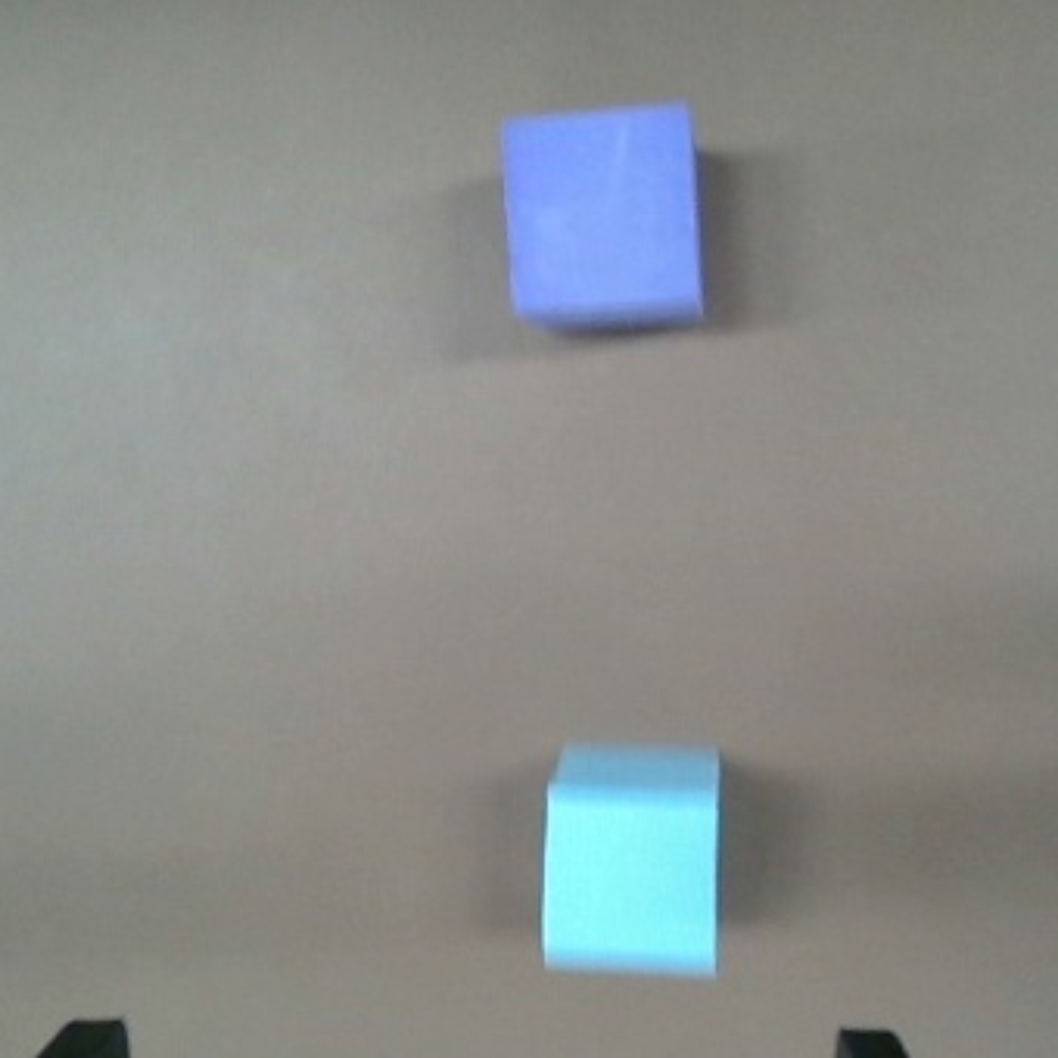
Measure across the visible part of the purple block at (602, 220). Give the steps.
Real span ≈ 6.3 cm
Edges: (506, 227), (702, 213)
Span in pixels = √((702 − 506)² + (227 − 213)²) = 196 px
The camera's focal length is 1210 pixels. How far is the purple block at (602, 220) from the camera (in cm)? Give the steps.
Distance = focal length × real span / span in pixels = 1210 × 6.3 / 196 = 38.9 cm
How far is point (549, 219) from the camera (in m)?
0.385
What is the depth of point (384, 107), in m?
0.438
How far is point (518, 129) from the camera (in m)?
0.381
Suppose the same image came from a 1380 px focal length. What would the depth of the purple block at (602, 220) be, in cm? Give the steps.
Distance = focal length × real span / span in pixels = 1380 × 6.3 / 196 = 44.4 cm
